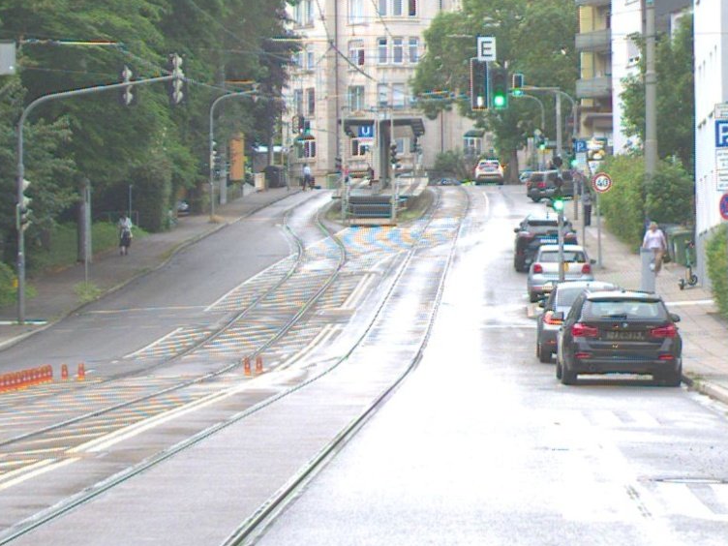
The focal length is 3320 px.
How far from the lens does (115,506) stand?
75.9ft

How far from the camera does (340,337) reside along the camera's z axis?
242 ft

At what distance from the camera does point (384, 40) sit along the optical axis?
177 ft

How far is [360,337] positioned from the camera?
7386cm

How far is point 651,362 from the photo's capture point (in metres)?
49.3
